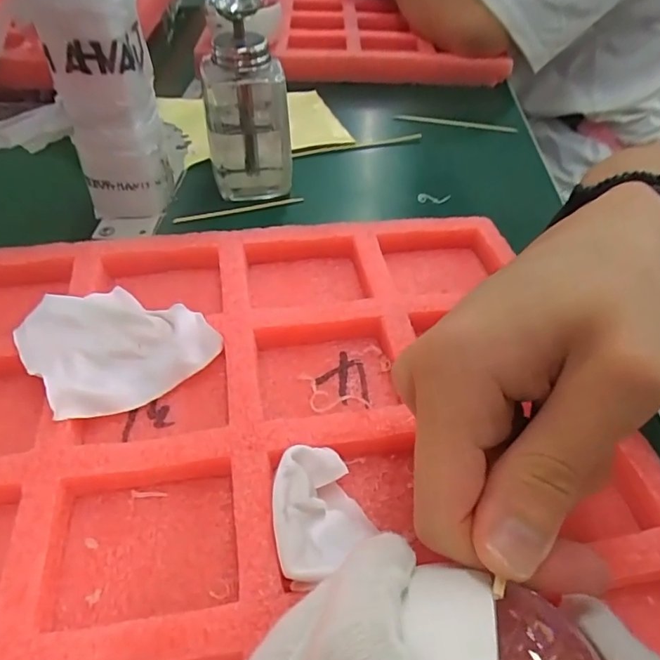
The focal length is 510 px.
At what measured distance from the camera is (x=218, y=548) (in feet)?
0.628

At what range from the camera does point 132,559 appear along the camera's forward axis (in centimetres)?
18.8

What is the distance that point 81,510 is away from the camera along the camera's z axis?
0.659 feet

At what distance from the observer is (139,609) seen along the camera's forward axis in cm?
17.6

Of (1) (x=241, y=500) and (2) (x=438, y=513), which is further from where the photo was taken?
(1) (x=241, y=500)

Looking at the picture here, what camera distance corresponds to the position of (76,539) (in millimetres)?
193

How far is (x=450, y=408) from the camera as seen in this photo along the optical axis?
13.2 centimetres

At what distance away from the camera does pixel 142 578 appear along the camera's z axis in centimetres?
18.3

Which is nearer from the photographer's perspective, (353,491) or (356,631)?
(356,631)

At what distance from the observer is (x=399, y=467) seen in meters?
0.218

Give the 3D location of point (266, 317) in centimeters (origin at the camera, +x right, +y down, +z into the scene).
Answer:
(-3.2, -0.6, 25.9)

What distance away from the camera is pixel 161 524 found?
19.7 centimetres

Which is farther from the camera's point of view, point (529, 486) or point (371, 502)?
point (371, 502)

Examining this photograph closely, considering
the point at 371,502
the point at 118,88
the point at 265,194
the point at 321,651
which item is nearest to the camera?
the point at 321,651

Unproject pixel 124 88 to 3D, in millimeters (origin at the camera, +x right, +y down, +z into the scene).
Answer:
(-121, -142, 309)

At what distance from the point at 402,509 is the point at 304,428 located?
0.052 metres

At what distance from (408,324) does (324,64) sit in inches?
16.24

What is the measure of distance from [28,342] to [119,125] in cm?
15.6

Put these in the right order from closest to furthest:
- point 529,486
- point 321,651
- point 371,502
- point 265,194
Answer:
1. point 321,651
2. point 529,486
3. point 371,502
4. point 265,194

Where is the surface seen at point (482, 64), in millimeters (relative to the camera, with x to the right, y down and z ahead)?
(161, -279, 554)

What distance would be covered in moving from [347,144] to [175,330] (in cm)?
27.8

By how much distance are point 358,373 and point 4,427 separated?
0.535 feet
